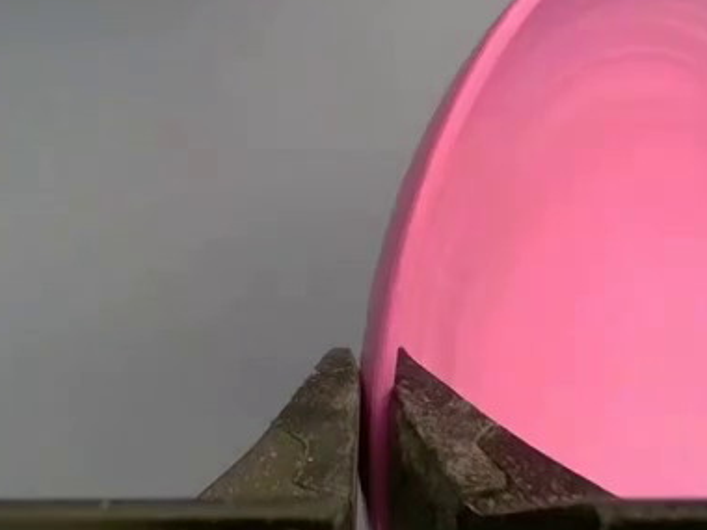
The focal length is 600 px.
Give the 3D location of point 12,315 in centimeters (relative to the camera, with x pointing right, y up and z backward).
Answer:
(-11.6, -1.7, -19.5)

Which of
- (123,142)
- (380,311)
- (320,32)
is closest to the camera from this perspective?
(380,311)

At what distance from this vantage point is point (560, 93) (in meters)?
0.135

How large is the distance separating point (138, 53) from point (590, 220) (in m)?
0.178

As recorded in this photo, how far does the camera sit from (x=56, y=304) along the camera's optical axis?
203mm

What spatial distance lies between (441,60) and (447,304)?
0.223m

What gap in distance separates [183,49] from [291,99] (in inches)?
1.97

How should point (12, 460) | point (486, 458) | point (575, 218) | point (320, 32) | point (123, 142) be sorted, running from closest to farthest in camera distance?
point (486, 458)
point (575, 218)
point (12, 460)
point (123, 142)
point (320, 32)

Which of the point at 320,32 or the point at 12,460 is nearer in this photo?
the point at 12,460

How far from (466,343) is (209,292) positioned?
5.22 inches

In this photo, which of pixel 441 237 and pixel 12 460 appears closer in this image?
pixel 441 237

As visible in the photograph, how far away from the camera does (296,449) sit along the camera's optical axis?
6.8cm

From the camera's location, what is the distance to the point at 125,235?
0.219 metres

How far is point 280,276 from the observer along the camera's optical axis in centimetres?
25.2

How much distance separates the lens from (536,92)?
0.131m

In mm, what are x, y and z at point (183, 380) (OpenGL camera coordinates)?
(-65, -44, -225)

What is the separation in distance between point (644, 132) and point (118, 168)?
0.569 feet

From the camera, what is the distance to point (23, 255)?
0.200m

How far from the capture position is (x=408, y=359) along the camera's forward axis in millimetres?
99

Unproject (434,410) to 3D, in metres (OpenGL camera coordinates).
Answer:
(0.011, -0.019, -0.080)

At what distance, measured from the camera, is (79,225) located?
0.692ft

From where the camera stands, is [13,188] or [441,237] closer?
[441,237]

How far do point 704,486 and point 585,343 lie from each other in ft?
0.199
